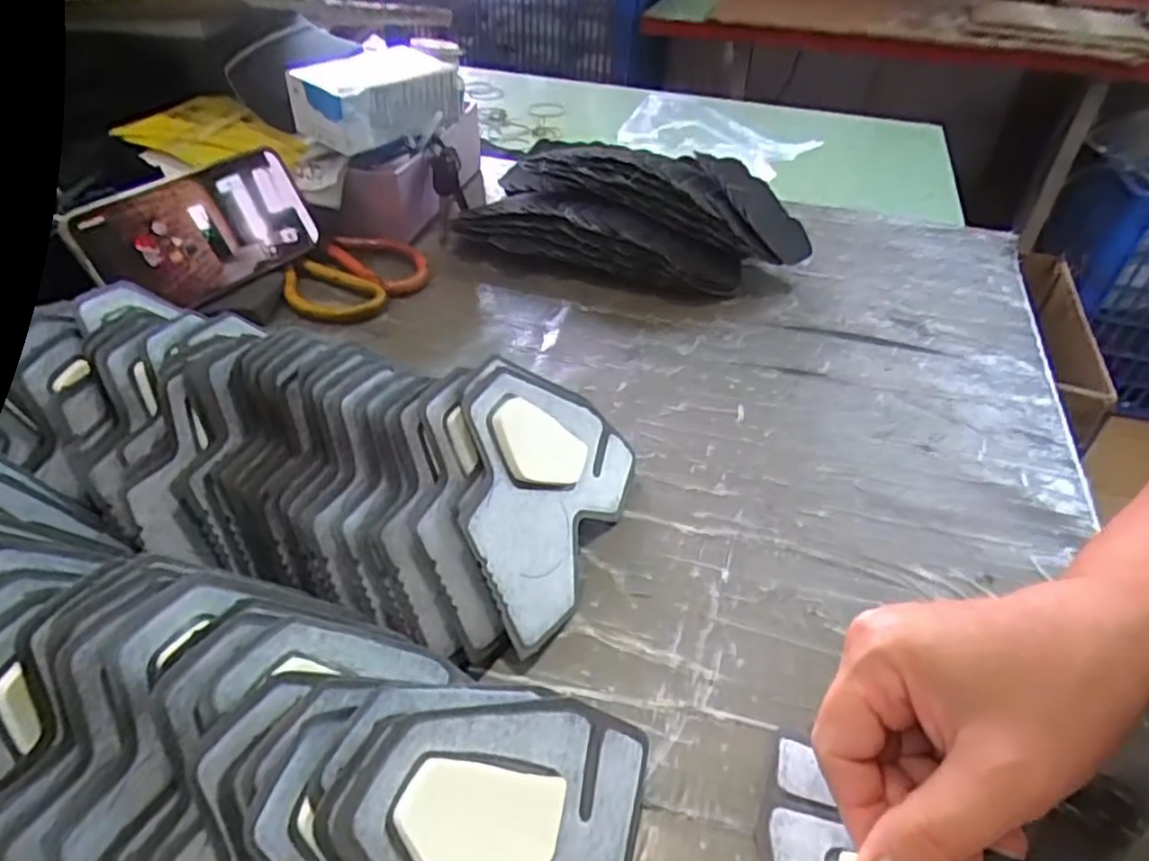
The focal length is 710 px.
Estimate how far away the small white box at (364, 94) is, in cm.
52.2
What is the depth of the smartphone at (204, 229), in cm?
47.2
